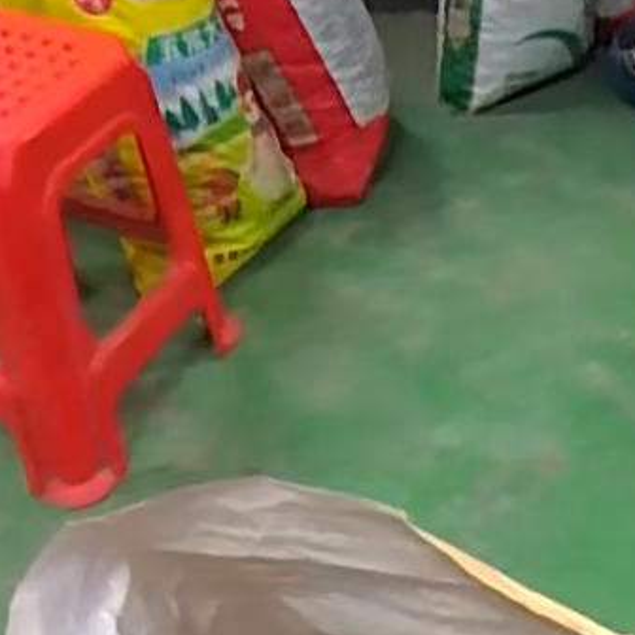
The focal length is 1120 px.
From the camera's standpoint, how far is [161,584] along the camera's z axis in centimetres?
55.1

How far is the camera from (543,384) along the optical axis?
5.260 feet

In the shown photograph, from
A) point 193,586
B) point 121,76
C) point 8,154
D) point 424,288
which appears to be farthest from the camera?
point 424,288

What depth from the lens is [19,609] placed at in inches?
18.48

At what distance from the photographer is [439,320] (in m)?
1.717

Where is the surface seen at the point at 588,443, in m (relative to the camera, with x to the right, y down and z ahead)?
(0.368, 0.171, 1.503)

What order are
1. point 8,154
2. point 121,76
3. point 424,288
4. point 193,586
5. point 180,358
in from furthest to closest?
point 424,288 → point 180,358 → point 121,76 → point 8,154 → point 193,586

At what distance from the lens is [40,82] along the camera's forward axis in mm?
1339

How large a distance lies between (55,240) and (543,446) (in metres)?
0.700

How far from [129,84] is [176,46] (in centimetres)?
32.6

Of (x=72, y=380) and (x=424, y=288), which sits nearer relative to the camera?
(x=72, y=380)

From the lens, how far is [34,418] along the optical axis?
1.297 m

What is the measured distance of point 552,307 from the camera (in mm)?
1754

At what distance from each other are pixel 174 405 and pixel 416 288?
1.465 ft

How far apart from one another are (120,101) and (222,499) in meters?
0.854

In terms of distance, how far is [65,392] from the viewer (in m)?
1.262

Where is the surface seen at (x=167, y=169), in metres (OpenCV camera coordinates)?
(-0.201, -0.199, 1.519)

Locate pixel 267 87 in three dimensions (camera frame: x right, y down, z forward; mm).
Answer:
(-84, -388, 1908)

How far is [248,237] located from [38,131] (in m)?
0.522

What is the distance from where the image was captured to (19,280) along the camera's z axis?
4.084 ft

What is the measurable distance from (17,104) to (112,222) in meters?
0.394

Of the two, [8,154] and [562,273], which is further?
[562,273]

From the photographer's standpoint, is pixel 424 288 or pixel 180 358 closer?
pixel 180 358
